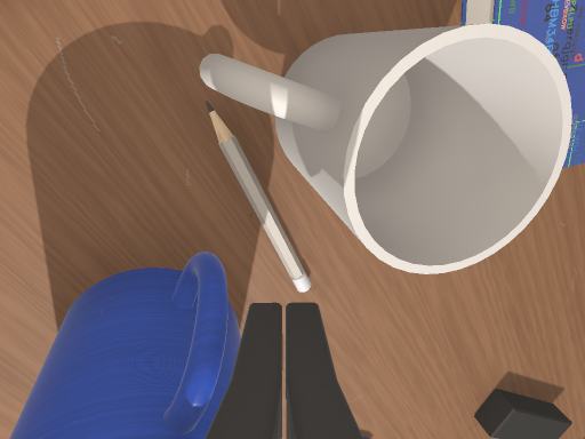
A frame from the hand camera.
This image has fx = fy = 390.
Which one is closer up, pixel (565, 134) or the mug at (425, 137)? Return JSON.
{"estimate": "pixel (565, 134)"}

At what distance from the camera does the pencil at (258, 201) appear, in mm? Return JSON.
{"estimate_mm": 183}

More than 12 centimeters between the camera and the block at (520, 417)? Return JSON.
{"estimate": true}

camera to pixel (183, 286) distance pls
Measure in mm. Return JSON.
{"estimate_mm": 167}

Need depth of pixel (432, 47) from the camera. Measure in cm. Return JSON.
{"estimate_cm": 9.1}

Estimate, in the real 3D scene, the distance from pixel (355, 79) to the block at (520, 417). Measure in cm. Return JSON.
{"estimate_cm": 30.2}

